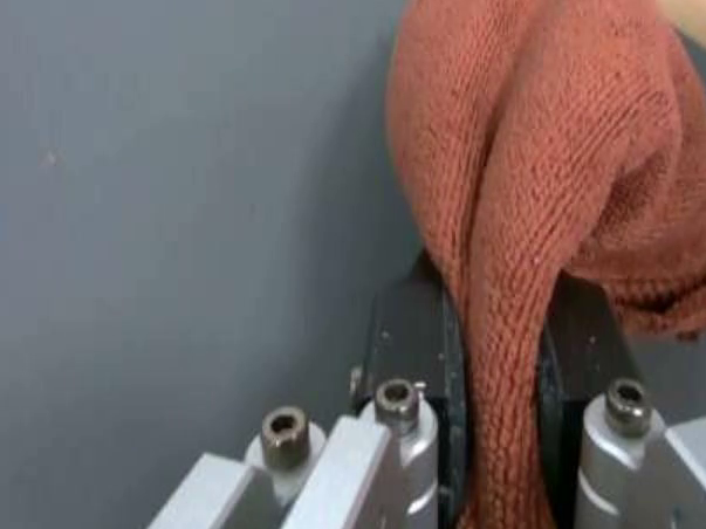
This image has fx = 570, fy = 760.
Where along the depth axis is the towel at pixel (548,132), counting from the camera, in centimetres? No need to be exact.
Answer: 10 centimetres
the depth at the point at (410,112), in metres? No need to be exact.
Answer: 0.13 metres
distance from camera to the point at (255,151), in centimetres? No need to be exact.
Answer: 20 centimetres
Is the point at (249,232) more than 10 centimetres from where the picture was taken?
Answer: yes
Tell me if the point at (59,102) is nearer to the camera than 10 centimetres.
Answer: no
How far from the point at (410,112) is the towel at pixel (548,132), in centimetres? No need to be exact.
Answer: 4 centimetres
